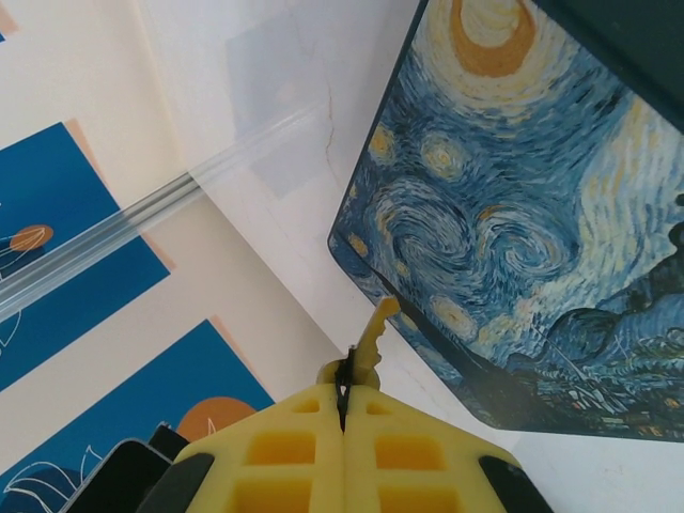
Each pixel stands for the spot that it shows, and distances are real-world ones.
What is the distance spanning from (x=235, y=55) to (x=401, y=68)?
0.921 feet

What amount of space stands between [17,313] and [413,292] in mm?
771

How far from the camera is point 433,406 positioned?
498mm

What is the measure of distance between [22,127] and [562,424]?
24.11 inches

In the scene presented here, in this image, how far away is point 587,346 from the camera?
4.74 inches

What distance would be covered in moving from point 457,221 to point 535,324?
41 millimetres

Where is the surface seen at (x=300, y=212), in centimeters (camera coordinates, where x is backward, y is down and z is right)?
(-44.5, -4.5, -4.0)

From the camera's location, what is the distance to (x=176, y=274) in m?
0.763

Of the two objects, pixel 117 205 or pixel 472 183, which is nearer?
pixel 472 183

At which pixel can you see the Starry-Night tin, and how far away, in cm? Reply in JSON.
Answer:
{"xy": [534, 235], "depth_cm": 11.0}

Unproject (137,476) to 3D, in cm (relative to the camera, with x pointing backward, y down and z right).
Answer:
(-14.3, 7.6, -6.9)

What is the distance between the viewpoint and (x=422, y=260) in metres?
0.162

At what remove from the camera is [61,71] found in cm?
47.3

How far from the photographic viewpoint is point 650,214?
3.27 inches

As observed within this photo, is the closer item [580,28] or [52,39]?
[580,28]

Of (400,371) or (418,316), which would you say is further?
(400,371)

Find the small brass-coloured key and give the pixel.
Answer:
(374, 331)

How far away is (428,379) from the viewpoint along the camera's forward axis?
0.456m

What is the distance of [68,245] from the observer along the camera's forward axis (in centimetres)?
71.8
